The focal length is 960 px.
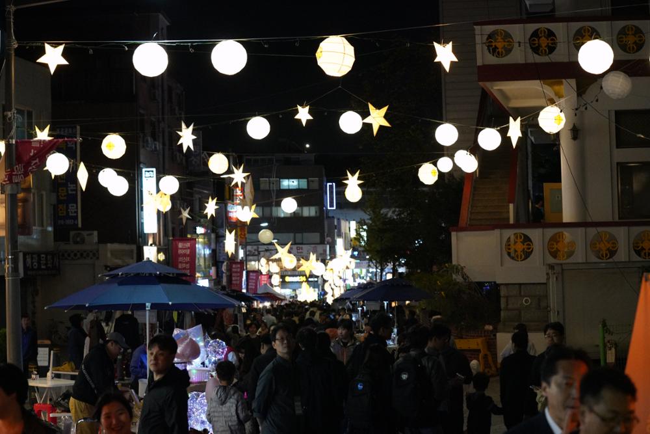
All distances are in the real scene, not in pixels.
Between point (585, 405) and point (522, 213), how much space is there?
27833mm

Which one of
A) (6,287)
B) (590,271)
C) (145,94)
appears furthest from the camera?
(145,94)

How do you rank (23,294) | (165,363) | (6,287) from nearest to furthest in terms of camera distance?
(165,363) < (6,287) < (23,294)

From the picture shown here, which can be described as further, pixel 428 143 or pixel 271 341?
pixel 428 143

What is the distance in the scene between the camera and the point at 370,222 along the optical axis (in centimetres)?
3956

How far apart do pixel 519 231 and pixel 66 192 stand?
59.5 feet

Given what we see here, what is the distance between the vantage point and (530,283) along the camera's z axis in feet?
73.6

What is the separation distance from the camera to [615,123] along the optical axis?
22.0m

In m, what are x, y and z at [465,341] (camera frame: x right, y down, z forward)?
(3.40, 3.02, 23.28)

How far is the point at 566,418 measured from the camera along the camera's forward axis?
417 cm

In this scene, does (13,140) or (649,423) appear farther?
(13,140)

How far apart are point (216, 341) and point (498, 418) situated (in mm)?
5316

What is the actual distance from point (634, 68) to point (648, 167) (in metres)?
2.29

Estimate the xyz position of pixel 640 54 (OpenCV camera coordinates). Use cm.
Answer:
(702, -362, 2141)

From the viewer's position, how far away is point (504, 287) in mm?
22719

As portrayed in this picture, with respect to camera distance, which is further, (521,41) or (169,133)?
(169,133)

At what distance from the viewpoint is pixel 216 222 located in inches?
2517

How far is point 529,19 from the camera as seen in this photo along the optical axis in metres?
22.0

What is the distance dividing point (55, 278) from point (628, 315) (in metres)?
23.2

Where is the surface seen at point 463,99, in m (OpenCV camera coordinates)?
(5.50, -4.66, 38.31)

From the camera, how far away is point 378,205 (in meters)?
38.3

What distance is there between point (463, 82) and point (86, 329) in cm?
1952

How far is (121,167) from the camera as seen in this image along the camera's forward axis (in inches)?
1790
